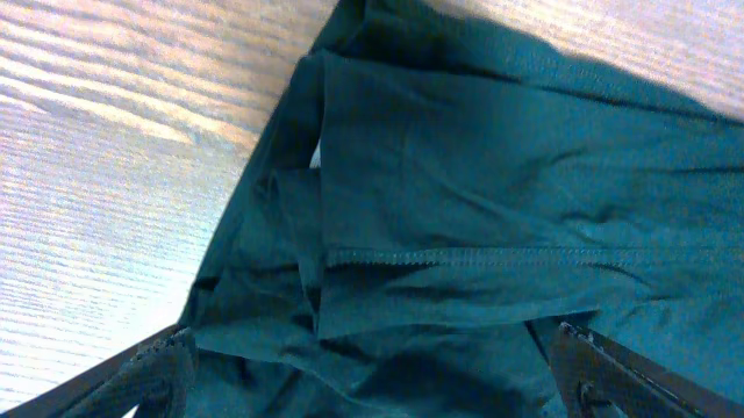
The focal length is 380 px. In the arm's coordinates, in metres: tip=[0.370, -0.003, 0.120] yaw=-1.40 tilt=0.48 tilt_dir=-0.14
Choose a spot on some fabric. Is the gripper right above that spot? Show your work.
Fabric: pixel (515, 203)
Going straight down, the gripper lands at: (340, 272)
Error right in the image ≈ 0.110 m
Error up in the image ≈ 0.039 m
Image right, in the arm's axes = (cos(yaw), sin(yaw)) = (cos(-1.40), sin(-1.40)) = (0.170, -0.985)
Image up, in the arm's axes = (-sin(yaw), cos(yaw)) = (0.985, 0.170)
Move = error right * image right + error up * image up = 0.110 * (0.170, -0.985) + 0.039 * (0.985, 0.170) = (0.057, -0.102) m
Target = tip + move = (0.370, -0.003) + (0.057, -0.102) = (0.427, -0.105) m
Distance to move = sqrt(0.057^2 + (-0.102)^2) = 0.117 m
Lined up (within 0.02 m)? 0.117 >= 0.02, so no
